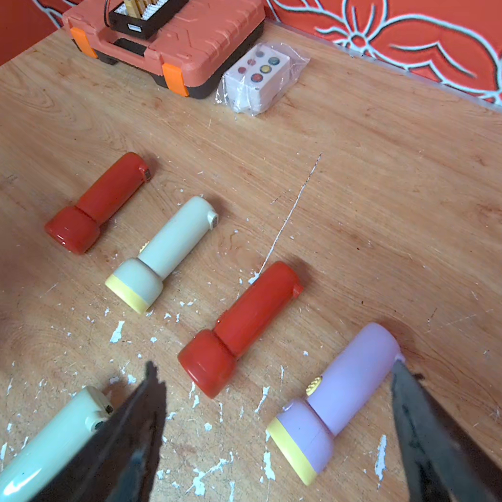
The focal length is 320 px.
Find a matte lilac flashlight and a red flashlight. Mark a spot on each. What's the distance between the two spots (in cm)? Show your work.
Matte lilac flashlight: at (303, 429), depth ≈ 23.4 cm
Red flashlight: at (208, 355), depth ≈ 26.2 cm
Difference in the image plane ≈ 8.5 cm
Depth difference = 26.2 - 23.4 = 2.8 cm
Straight-line distance = sqrt(difference in the image plane^2 + depth difference^2) = sqrt(8.5^2 + 2.8^2) = 8.9 cm
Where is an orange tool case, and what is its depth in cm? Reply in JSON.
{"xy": [196, 24], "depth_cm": 47.4}
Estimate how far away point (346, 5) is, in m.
0.508
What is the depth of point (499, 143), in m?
0.410
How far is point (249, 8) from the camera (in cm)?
49.4
